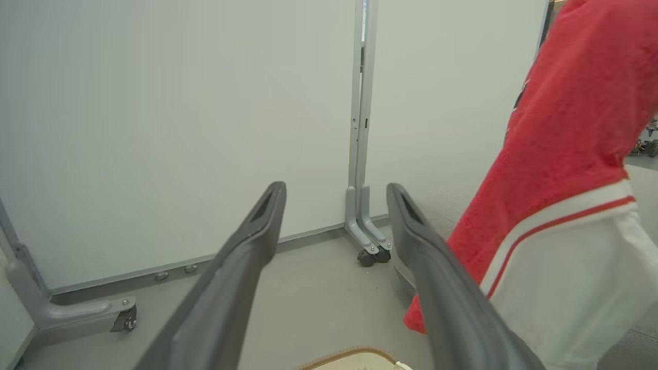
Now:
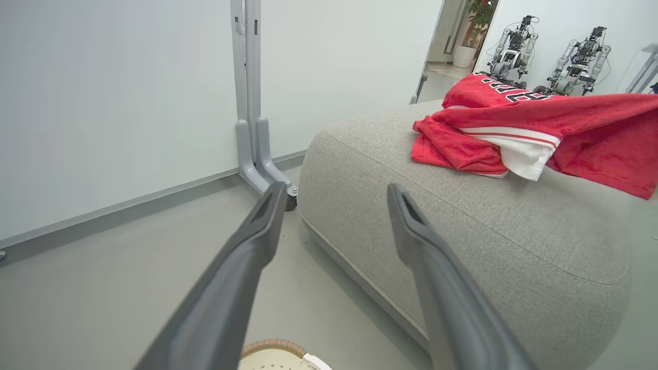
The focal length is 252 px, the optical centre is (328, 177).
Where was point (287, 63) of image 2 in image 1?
[386, 144]
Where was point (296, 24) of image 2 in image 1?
[395, 117]
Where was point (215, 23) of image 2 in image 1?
[340, 123]
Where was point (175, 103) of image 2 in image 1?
[309, 174]
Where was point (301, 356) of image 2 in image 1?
[394, 363]
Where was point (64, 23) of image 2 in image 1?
[260, 130]
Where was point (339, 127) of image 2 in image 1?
[428, 196]
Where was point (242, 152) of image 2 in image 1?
[349, 211]
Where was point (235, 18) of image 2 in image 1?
[353, 119]
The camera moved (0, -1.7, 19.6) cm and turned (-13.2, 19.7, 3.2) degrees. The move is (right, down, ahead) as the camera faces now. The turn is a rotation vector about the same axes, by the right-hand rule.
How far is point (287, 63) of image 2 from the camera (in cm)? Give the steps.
In image 1: (386, 144)
Lens distortion: small
Corrected for the turn = (386, 144) rotated by (13.2, -19.7, -3.2) degrees = (295, 82)
Shift in y = 82 - 63 = 19 px
Pixels from centre = 82 - 177 = -95 px
Depth = (focal length * move down - pixels from centre * move ahead) / shift = (252 * (-1.7) - (-95) * 19.6) / 19 = (-428.4 - (-1862)) / 19 = 1433.6 / 19 = 75.5 cm
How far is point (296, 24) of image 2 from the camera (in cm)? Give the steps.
In image 1: (395, 117)
Lens distortion: small
Corrected for the turn = (395, 117) rotated by (13.2, -19.7, -3.2) degrees = (303, 52)
Shift in y = 52 - 24 = 28 px
Pixels from centre = 52 - 177 = -125 px
Depth = (focal length * move down - pixels from centre * move ahead) / shift = (252 * (-1.7) - (-125) * 19.6) / 28 = (-428.4 - (-2450)) / 28 = 2021.6 / 28 = 72.2 cm
